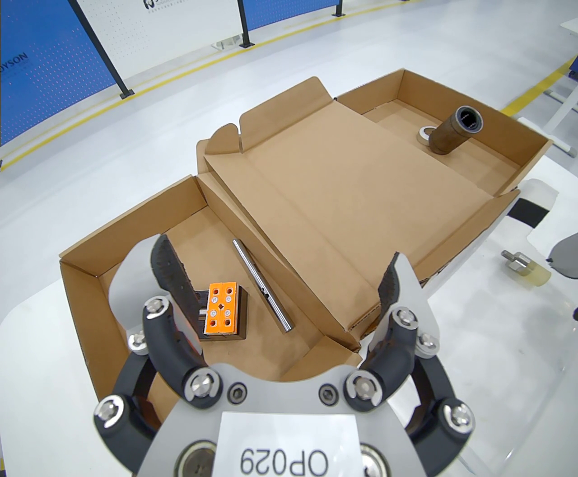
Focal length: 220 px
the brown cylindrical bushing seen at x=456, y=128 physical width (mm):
49
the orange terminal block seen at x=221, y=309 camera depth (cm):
23.7
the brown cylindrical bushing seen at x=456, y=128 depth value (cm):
33.8
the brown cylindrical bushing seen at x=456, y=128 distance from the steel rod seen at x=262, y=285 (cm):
40.1
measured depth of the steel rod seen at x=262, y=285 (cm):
28.7
